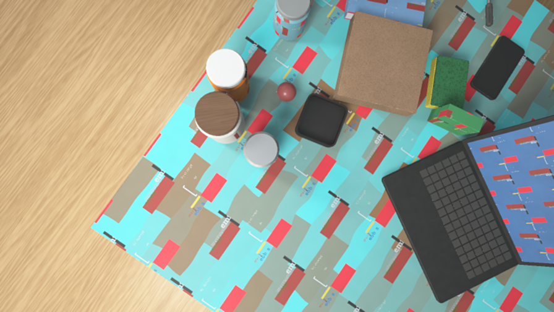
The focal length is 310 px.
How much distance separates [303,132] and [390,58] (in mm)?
243

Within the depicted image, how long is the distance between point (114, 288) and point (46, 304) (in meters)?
0.277

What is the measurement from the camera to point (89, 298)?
128.4 centimetres

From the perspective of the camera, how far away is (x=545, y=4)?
1.435 m

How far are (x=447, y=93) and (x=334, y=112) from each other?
0.824 feet

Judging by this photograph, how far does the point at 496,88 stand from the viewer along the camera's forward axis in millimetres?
713

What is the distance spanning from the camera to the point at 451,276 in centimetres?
68.9

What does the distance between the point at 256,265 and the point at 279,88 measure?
38.5cm

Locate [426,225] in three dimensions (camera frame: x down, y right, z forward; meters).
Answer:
(0.153, 0.332, 0.690)

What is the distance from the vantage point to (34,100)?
1298 mm

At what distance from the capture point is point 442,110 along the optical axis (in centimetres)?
66.1

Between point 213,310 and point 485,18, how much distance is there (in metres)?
0.900

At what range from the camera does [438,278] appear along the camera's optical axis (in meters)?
0.687

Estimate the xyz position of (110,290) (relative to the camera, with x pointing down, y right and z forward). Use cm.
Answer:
(55.6, -69.2, 128.9)

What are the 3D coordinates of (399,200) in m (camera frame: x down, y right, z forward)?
(0.098, 0.271, 0.689)

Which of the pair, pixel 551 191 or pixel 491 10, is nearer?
pixel 551 191

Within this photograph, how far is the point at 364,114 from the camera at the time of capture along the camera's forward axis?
0.703 metres

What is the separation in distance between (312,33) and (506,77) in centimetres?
45.8

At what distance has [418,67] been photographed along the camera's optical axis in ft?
2.186
